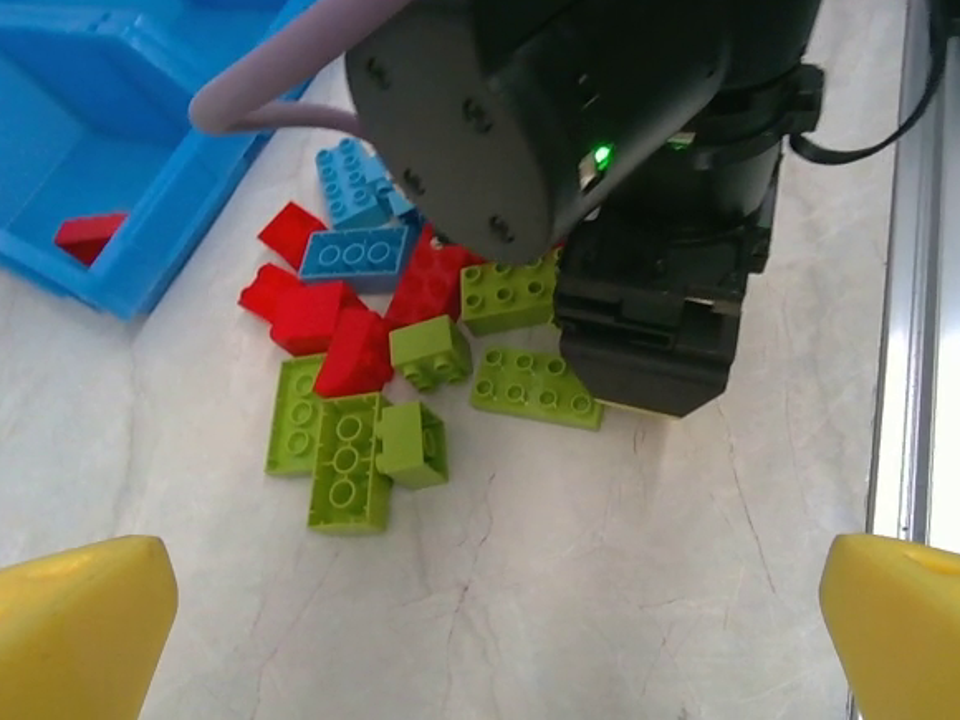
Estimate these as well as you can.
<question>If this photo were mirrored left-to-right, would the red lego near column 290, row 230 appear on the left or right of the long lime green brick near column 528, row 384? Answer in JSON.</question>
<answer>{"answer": "right"}</answer>
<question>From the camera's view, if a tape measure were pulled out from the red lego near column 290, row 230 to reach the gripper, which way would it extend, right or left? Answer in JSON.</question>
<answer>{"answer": "right"}</answer>
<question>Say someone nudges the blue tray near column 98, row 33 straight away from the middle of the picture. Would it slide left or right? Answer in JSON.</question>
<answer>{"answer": "left"}</answer>
